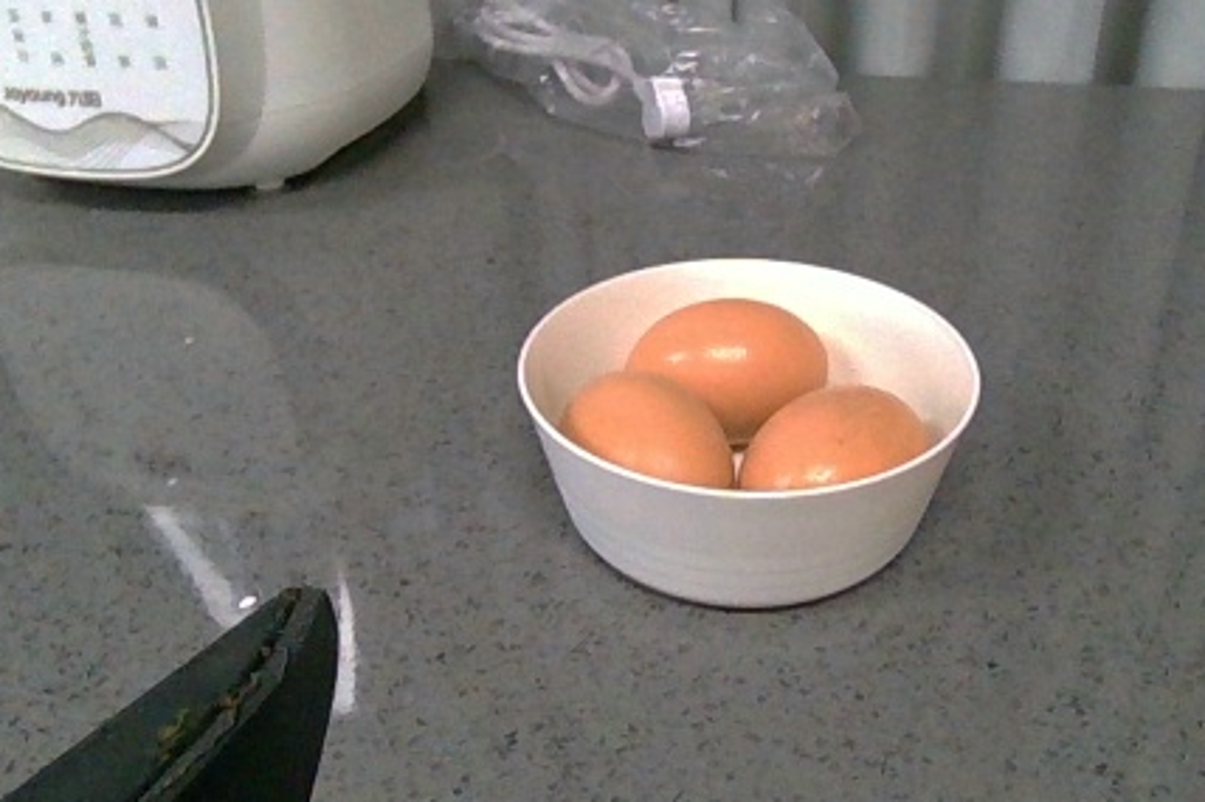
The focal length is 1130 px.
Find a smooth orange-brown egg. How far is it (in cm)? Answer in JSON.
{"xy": [843, 431], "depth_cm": 26.7}
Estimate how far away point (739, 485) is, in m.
0.28
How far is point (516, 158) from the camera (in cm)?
54.9
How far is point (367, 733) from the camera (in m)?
0.24
